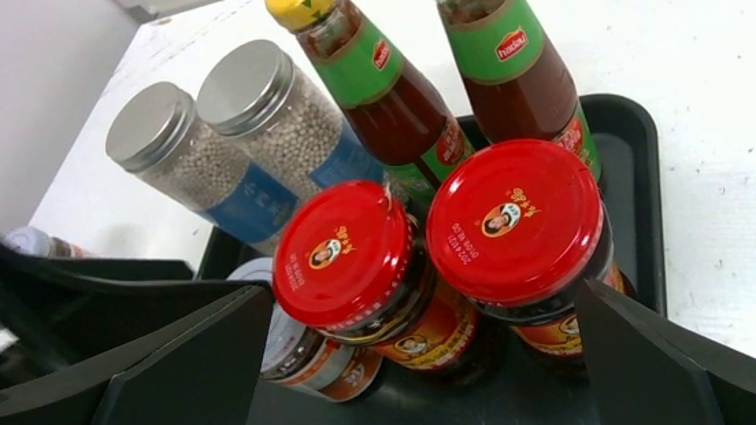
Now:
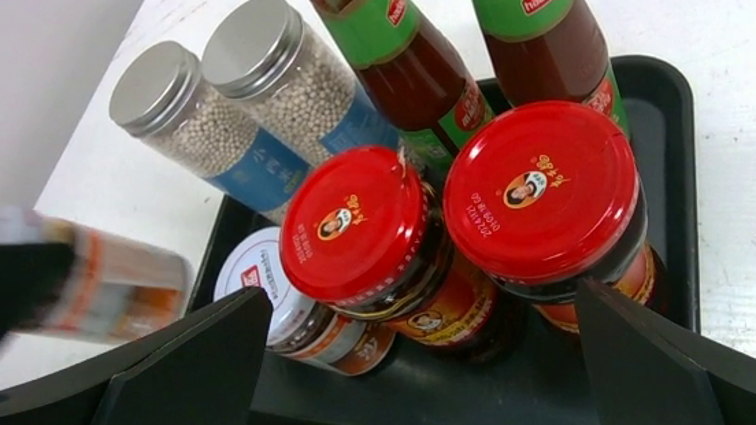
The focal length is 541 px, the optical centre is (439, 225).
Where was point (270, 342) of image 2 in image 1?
[262, 368]
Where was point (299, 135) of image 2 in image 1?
[289, 169]
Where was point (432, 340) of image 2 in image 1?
[417, 364]
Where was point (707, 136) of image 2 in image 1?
[672, 168]
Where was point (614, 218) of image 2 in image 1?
[581, 245]
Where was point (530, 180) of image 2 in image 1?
[506, 211]
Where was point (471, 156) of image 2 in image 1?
[452, 190]
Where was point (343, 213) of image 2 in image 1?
[332, 243]
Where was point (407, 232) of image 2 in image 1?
[393, 260]
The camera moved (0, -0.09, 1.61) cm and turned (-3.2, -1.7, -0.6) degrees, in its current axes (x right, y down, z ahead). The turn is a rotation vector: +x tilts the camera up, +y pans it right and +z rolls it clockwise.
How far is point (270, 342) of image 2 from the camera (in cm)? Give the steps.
In image 1: (262, 368)
Lens distortion: small
Without the rotation = (262, 368) rotated by (3.2, 1.7, 0.6) degrees = (280, 333)
Disparity in x = 280 - 270 = 10 px
Pixels from centre = 280 - 439 = -159 px
Depth = (focal length × move right - pixels from centre × move ahead) / disparity = (541 × 0 - (-159) × 1.61) / 10 = (0 - (-255.99)) / 10 = 255.99 / 10 = 25.6 cm
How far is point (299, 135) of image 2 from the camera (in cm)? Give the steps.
In image 1: (289, 169)
Lens distortion: small
Without the rotation = (289, 169) rotated by (3.2, 1.7, 0.6) degrees = (306, 137)
Disparity in x = 306 - 299 = 7 px, too small to triangulate
Depth by eye ≈ 29.7 cm
